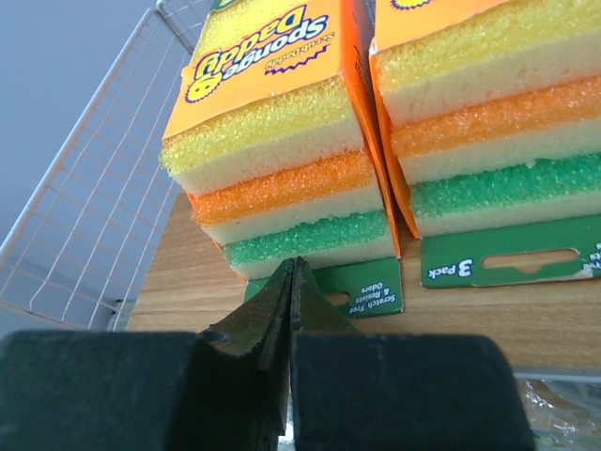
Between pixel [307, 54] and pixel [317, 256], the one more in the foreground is pixel [307, 54].
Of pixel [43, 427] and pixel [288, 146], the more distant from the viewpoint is pixel [288, 146].
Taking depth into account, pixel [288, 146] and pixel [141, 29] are 0.170 metres apart.
